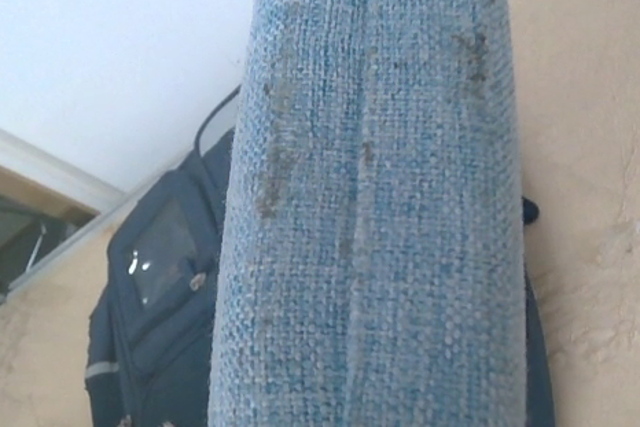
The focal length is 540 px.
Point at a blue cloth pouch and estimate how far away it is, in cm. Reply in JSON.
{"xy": [366, 232], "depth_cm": 5.4}
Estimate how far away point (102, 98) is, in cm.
64.9
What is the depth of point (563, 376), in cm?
29.5
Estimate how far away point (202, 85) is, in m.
0.65
